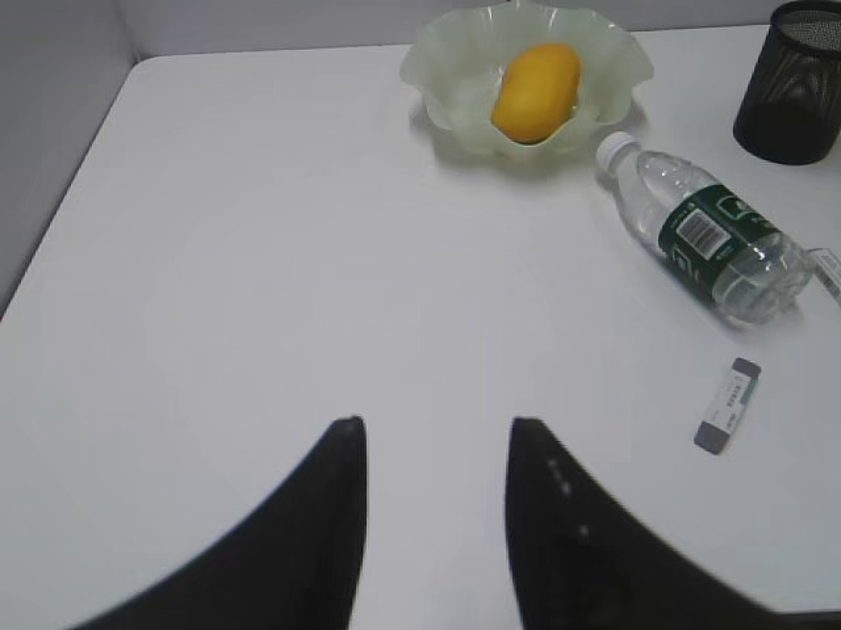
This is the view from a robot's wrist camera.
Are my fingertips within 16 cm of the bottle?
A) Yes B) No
B)

